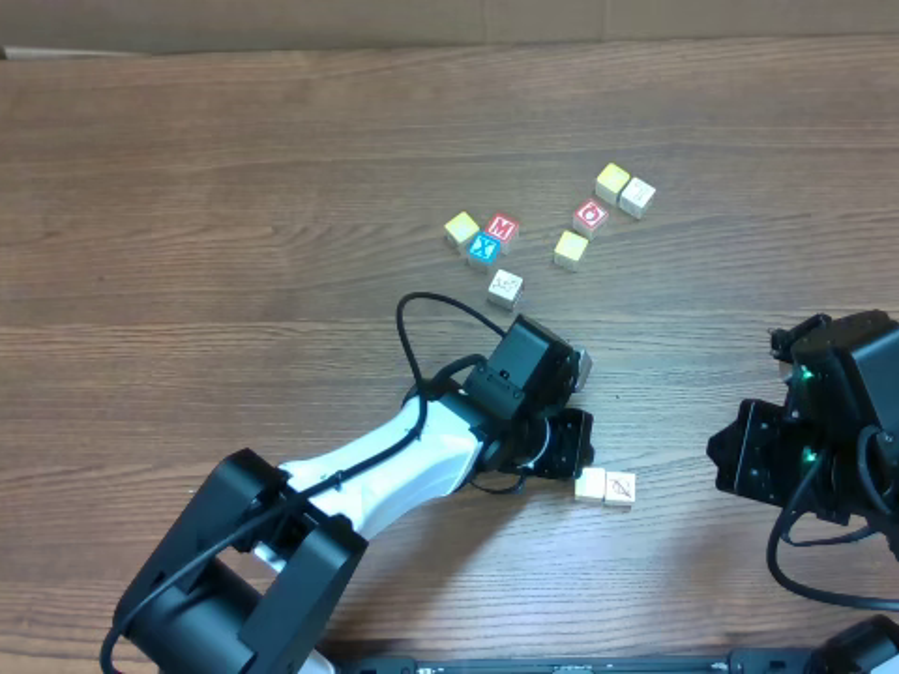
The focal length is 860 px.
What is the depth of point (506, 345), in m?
0.701
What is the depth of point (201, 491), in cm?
46.0
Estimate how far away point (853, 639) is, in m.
0.702
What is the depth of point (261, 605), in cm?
44.3
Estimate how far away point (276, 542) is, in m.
0.486
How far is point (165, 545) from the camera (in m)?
0.457
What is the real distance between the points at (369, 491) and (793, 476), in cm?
27.3
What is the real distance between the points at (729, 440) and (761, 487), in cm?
8.0
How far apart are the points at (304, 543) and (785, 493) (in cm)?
32.0
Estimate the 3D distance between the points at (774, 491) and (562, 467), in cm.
24.2
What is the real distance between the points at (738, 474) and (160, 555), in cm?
35.9
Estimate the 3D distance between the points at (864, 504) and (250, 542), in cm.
36.2
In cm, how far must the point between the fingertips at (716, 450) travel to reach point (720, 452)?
1.5
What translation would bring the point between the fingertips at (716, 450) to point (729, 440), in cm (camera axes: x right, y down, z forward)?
0.3, -1.1, -2.8
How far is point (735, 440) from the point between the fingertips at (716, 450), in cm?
3.2
